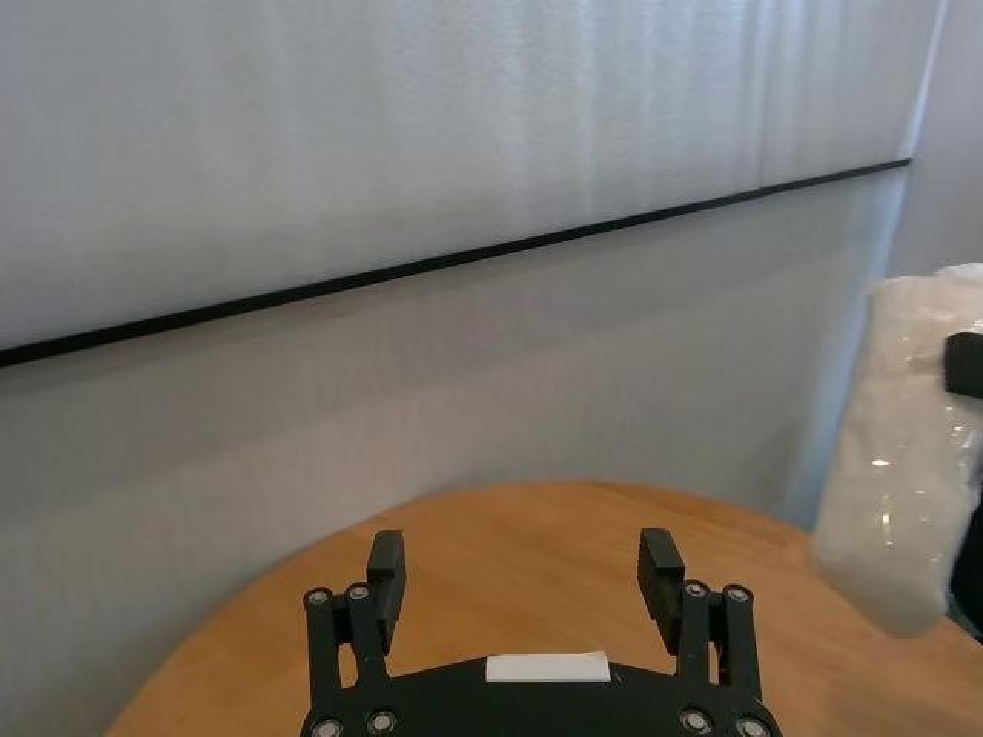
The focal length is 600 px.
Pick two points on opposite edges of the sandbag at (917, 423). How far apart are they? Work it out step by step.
Physical size ≈ 13.0 cm
Edge pixels: (869, 619), (957, 266)
Apparent size = √((957 - 869)² + (619 - 266)²) = 364 px
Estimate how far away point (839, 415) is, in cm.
119.7
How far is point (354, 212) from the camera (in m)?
0.498
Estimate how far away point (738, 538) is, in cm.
52.5
